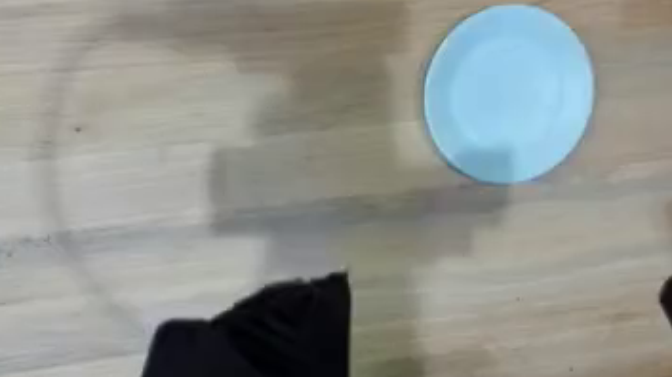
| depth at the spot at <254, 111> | 451 mm. |
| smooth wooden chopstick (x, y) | Smooth wooden chopstick not found. |
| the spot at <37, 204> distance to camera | 446 mm. |
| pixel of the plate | <509, 90> |
